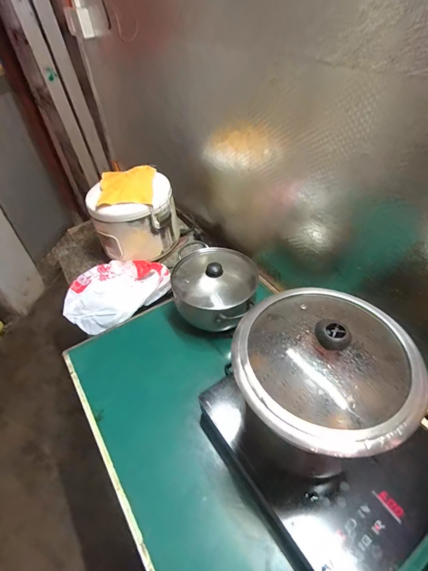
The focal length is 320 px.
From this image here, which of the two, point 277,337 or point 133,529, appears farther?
point 133,529

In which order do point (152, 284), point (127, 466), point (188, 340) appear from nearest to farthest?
1. point (127, 466)
2. point (188, 340)
3. point (152, 284)

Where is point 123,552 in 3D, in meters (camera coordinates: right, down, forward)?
(-0.331, 0.982, 1.166)

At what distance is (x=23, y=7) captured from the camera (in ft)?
4.674

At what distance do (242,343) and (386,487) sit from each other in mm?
357

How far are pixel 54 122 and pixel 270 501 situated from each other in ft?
7.370

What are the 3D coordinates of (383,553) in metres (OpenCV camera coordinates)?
(0.251, 0.395, 0.468)

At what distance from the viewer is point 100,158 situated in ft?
6.840

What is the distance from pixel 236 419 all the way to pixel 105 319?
1.612 ft

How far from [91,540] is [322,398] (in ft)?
4.315

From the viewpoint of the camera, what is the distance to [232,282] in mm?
821

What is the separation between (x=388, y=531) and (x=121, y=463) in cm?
48.5

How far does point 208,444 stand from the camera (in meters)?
0.649

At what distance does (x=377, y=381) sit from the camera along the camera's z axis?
41.5cm

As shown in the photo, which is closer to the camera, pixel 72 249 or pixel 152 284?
pixel 152 284

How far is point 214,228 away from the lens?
1202mm

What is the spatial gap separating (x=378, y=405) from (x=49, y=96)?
2.039m

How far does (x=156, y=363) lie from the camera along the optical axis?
80.6 centimetres

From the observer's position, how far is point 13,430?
5.281ft

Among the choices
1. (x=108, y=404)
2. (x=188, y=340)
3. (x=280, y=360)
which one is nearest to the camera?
(x=280, y=360)

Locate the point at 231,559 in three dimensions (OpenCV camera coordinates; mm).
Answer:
(28, 451, 523)

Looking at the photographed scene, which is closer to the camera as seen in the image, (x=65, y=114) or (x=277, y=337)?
(x=277, y=337)

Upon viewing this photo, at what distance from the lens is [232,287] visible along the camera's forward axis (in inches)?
32.30
